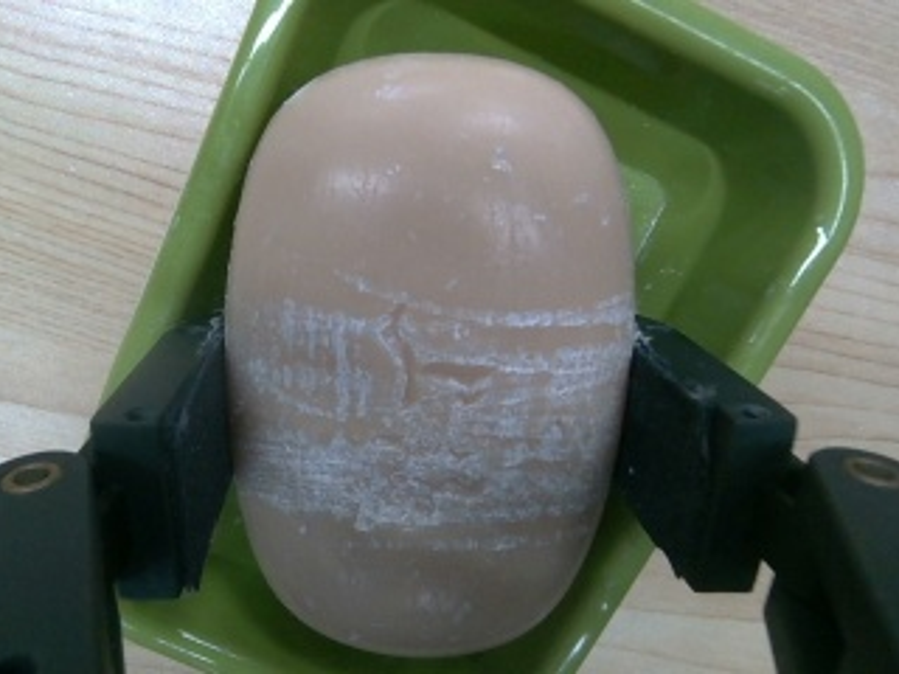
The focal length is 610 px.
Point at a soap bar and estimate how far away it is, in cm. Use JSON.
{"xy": [428, 307], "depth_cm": 7.1}
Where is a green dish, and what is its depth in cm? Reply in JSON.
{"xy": [723, 116], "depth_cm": 9.7}
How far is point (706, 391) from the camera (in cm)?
7.2
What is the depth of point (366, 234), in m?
0.070
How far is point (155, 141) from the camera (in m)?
0.124
